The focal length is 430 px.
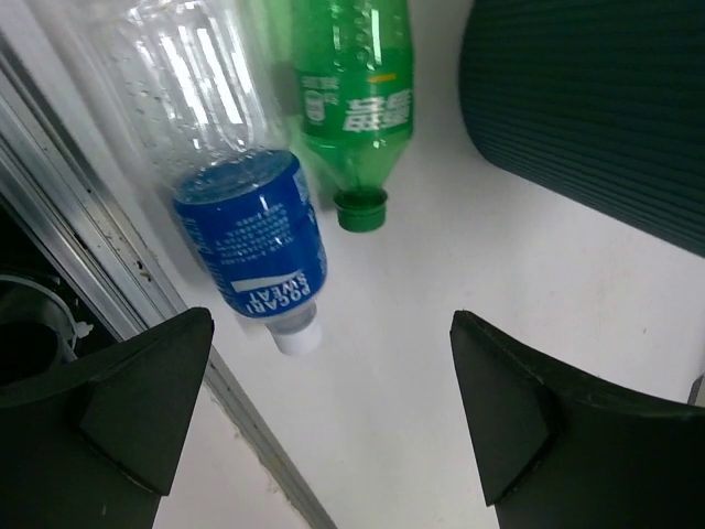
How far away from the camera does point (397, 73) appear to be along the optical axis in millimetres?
199

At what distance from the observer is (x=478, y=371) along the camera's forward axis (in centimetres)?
11.8

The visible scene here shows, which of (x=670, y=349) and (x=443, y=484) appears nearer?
(x=443, y=484)

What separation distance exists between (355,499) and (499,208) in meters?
0.314

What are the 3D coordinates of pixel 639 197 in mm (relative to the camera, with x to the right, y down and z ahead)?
(137, -33, 199)

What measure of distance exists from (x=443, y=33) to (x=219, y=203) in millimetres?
180

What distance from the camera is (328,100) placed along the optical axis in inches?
7.86

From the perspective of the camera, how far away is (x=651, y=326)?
59.2 cm

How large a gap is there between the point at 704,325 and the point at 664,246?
0.275 m

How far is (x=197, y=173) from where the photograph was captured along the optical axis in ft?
0.736

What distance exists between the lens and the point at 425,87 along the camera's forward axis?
274mm

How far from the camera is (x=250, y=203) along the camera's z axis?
189 millimetres

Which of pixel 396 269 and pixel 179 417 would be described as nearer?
pixel 179 417

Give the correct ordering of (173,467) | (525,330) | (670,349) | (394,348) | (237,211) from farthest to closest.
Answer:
(670,349) > (525,330) > (394,348) > (237,211) > (173,467)

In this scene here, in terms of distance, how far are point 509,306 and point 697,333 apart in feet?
1.598

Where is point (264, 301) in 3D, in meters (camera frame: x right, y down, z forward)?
(-0.040, 0.016, 0.217)

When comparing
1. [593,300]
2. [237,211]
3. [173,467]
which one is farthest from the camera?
[593,300]

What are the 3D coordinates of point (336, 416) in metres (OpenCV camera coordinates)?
(-0.006, 0.125, 0.367)

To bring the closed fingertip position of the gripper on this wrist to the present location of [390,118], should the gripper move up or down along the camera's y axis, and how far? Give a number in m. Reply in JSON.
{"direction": "up", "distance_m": 0.089}

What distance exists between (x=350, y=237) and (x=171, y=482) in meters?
0.202

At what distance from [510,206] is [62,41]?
31.6 cm

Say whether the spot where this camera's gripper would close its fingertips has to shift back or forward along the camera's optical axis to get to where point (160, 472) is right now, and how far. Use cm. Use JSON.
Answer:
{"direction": "back", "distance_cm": 3.8}

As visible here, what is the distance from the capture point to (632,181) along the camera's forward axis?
0.196m

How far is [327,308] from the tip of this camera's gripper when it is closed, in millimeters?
165

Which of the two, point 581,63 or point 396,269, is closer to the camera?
point 581,63

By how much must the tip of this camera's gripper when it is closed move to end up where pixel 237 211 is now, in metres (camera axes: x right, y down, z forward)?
(-0.041, -0.042, 0.039)

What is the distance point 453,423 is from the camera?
0.457 metres
